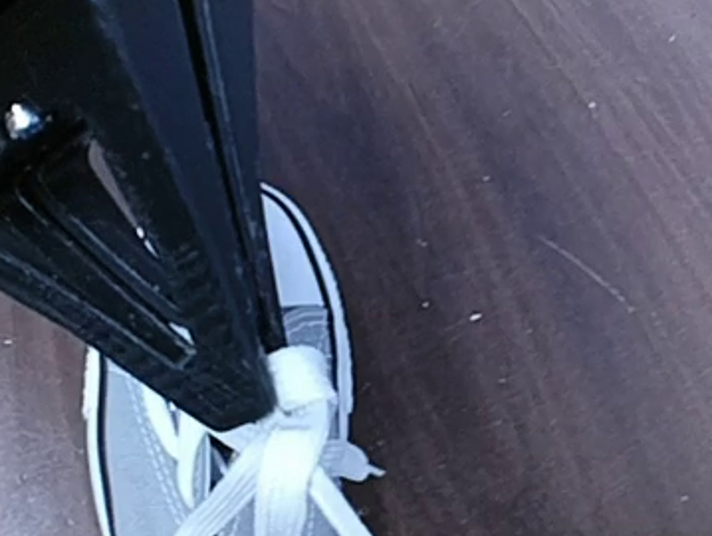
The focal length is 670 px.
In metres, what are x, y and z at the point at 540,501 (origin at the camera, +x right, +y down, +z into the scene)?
(0.069, 0.090, 0.241)

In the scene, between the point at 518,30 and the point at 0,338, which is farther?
the point at 518,30

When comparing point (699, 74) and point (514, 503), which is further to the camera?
point (699, 74)

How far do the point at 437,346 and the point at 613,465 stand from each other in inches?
3.47

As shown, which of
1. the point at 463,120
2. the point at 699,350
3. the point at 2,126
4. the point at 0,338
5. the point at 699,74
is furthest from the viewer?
the point at 699,74

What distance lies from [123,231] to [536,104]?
0.273m

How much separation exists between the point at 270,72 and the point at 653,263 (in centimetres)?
20.7

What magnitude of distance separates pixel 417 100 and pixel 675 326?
0.165 metres

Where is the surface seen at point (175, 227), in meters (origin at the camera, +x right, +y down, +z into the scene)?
(-0.026, -0.006, 0.095)

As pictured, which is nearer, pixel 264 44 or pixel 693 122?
pixel 264 44

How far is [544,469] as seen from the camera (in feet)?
0.812

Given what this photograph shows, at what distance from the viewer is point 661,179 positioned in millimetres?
328

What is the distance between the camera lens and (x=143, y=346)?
0.109 meters

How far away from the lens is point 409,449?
244 mm

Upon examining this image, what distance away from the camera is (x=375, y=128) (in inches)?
12.19

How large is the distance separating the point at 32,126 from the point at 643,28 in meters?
0.402

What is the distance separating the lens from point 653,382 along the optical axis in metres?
0.272

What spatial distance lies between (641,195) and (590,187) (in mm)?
31

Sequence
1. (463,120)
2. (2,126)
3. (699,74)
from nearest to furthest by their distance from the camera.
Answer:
(2,126) → (463,120) → (699,74)

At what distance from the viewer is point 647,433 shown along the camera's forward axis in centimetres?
26.1

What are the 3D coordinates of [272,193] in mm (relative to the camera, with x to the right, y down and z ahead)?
(-30, -26, 236)

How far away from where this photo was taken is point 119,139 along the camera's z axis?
0.283 feet

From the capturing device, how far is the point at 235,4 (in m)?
0.108
